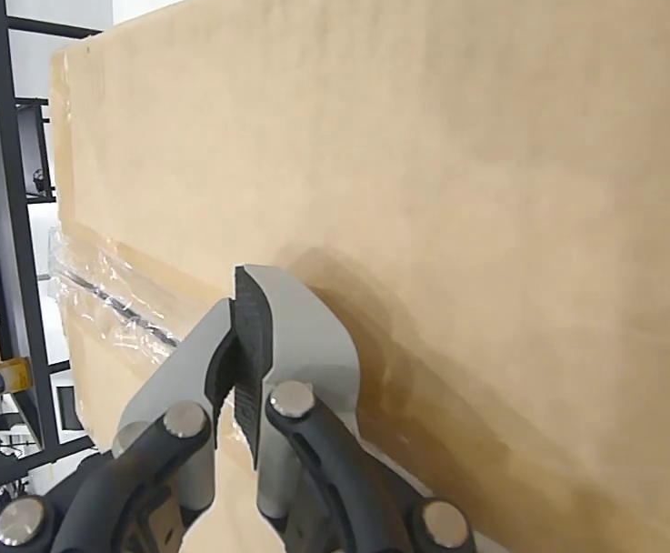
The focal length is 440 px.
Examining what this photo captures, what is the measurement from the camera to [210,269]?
0.148 metres

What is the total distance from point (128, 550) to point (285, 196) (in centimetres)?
9.1

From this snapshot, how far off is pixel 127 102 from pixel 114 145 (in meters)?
0.023

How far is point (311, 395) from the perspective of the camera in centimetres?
8.2

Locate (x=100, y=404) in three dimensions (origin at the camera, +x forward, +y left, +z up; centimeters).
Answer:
(23.8, 13.6, -7.6)

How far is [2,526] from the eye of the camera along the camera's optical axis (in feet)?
0.193

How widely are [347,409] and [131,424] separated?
0.043 metres

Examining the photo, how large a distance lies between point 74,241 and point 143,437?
7.45 inches

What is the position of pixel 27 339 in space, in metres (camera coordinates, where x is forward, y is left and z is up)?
(0.628, 0.487, -0.106)

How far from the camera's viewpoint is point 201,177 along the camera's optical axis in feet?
0.442

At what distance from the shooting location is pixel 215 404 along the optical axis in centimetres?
9.2

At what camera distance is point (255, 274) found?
10.6 cm

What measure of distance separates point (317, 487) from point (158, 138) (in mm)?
123

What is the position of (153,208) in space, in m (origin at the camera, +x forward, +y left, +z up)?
(0.158, 0.069, 0.024)

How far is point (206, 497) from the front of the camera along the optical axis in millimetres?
82

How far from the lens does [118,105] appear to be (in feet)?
0.525

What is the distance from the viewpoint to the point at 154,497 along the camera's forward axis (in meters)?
0.069

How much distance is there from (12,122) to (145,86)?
1.918 ft
